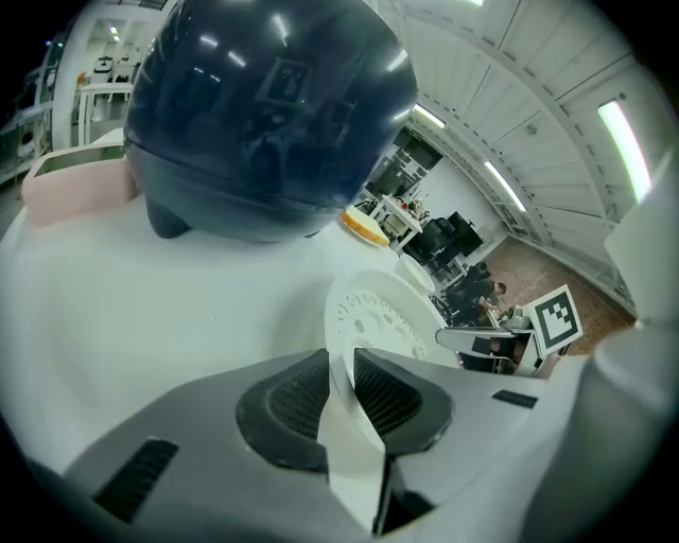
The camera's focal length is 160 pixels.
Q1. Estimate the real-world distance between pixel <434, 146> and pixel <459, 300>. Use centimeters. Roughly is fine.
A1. Approximately 394 centimeters.

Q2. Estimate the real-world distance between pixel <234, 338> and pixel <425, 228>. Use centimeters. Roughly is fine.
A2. Approximately 270 centimeters.

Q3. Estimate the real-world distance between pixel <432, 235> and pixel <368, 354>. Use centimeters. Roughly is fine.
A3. Approximately 258 centimeters.

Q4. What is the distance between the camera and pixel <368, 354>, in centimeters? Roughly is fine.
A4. It's 9 centimeters away.

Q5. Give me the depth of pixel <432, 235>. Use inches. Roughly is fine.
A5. Maybe 87 inches.

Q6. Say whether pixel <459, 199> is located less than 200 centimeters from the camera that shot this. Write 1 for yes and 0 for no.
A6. 0

